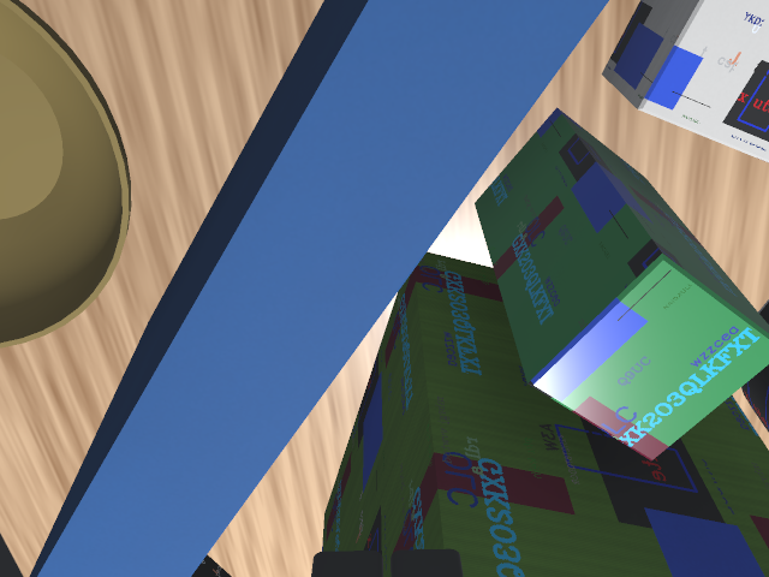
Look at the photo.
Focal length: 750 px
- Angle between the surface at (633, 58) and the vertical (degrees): 0
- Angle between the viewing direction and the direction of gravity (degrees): 30
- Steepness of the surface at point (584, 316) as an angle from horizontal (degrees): 90
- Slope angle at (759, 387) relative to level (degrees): 90
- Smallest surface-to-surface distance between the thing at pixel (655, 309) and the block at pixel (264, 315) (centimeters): 4.7
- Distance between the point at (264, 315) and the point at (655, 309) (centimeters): 8.2
